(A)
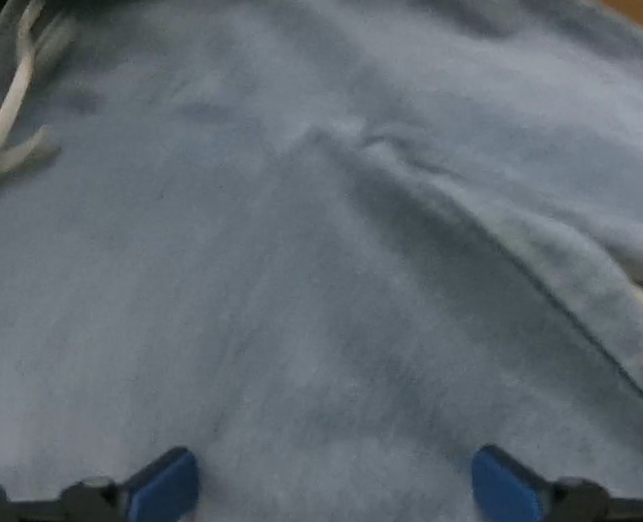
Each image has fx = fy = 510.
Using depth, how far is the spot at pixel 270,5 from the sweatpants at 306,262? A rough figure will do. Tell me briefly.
Looks like 213 millimetres.
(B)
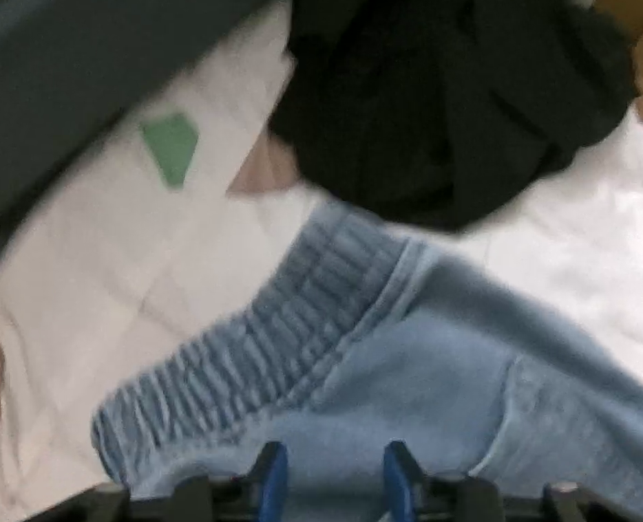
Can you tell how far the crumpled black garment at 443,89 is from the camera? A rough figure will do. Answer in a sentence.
Its depth is about 304 millimetres.
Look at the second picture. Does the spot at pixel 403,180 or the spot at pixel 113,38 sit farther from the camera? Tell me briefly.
the spot at pixel 403,180
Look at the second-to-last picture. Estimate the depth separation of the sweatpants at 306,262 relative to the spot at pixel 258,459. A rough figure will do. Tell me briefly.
Something like 41 millimetres.
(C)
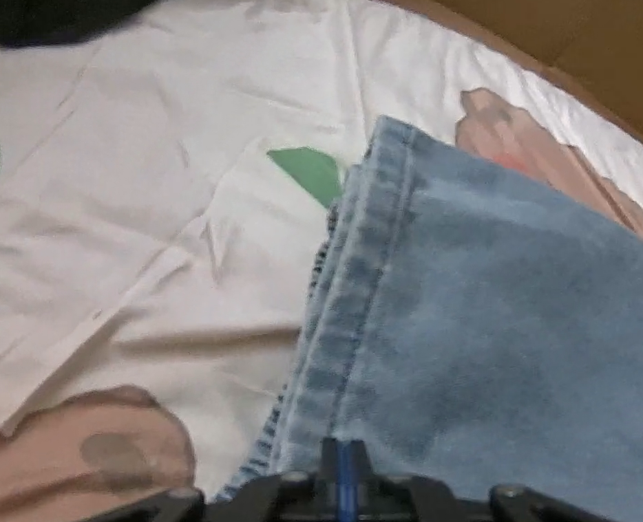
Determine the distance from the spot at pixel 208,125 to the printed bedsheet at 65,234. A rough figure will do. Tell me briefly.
~113 millimetres
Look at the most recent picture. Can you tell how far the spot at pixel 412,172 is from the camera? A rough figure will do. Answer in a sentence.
The depth is 226 millimetres.
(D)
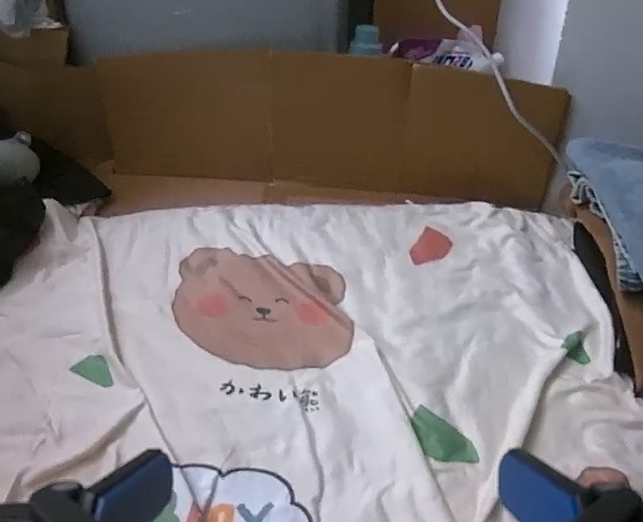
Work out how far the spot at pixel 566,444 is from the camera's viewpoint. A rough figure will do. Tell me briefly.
443 millimetres from the camera.
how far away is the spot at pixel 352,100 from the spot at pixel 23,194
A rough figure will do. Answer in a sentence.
That's roughly 499 millimetres.
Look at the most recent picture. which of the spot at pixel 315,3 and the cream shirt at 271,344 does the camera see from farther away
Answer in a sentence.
The spot at pixel 315,3 is farther.
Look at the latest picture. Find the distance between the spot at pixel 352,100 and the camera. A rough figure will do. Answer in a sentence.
It's about 745 millimetres away.
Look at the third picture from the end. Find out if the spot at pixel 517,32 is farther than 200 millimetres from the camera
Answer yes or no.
Yes.
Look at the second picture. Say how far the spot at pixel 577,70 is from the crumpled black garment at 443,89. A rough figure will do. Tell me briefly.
Approximately 107 millimetres.
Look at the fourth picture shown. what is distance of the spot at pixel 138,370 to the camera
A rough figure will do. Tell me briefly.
Estimated at 502 millimetres.
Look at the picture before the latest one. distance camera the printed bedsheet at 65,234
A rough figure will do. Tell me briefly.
Roughly 223 millimetres.
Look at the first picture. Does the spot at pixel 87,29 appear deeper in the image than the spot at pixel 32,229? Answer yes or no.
Yes.
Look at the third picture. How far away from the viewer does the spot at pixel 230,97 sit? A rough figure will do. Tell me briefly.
Somewhere near 315 millimetres.
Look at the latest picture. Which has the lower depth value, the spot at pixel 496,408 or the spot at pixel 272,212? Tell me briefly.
Closer: the spot at pixel 496,408
